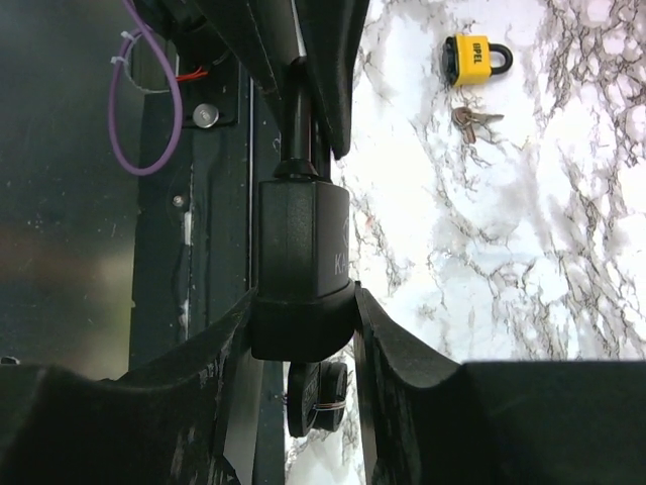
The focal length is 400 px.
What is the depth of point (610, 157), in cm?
39.2
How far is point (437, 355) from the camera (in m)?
0.084
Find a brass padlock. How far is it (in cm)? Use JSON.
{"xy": [465, 53], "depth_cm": 39.9}
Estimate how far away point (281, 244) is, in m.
0.108
